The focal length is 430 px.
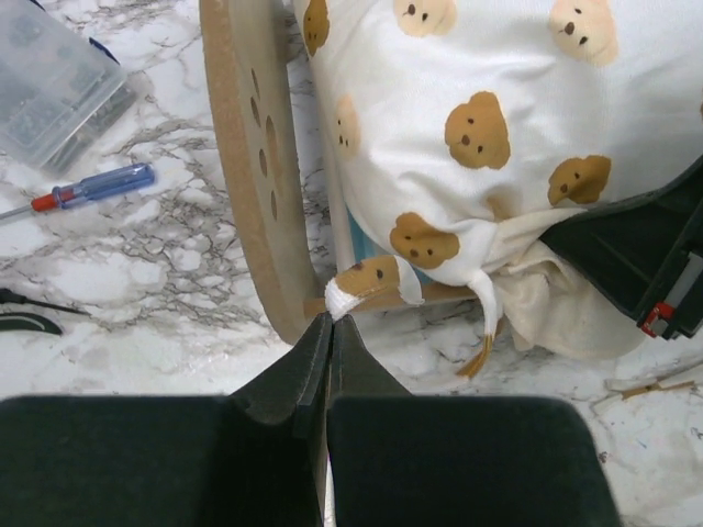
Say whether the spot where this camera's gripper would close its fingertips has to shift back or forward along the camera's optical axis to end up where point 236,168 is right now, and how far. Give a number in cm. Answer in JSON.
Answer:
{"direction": "forward", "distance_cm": 2.9}

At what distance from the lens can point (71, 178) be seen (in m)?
0.449

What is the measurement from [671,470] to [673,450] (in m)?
0.016

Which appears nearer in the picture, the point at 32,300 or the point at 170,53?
the point at 32,300

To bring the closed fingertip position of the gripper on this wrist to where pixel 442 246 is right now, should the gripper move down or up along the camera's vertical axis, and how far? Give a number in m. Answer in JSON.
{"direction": "up", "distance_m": 0.031}

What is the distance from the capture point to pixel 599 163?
231 mm

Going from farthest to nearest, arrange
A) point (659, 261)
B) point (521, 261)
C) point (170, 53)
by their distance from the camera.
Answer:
1. point (170, 53)
2. point (521, 261)
3. point (659, 261)

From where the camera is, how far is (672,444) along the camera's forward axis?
1.214 feet

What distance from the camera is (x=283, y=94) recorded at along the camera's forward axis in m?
0.346

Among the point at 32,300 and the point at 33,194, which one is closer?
the point at 32,300

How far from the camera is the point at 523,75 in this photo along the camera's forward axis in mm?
221

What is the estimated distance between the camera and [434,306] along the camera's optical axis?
1.327 ft

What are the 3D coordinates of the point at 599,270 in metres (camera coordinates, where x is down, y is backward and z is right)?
(0.001, -0.240, 0.137)

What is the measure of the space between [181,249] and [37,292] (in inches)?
5.83

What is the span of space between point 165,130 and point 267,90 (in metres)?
0.255

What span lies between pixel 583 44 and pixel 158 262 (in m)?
0.389

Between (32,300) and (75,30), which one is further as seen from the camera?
(75,30)

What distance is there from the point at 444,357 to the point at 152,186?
34.0 cm

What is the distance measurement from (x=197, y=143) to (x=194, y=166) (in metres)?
0.027

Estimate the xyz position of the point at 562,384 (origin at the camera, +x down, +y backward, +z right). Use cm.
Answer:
(10.4, -38.5, 18.7)

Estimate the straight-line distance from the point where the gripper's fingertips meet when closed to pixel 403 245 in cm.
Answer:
10.3

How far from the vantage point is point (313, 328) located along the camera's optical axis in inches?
4.99

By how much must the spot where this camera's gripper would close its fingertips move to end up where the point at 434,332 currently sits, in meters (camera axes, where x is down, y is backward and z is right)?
(0.040, -0.250, 0.080)

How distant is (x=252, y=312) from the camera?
0.410 m

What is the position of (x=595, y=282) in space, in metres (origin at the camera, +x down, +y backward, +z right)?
(0.008, -0.243, 0.137)

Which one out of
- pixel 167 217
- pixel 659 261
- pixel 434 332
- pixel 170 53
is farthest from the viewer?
pixel 170 53

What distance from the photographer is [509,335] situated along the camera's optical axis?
39.6cm
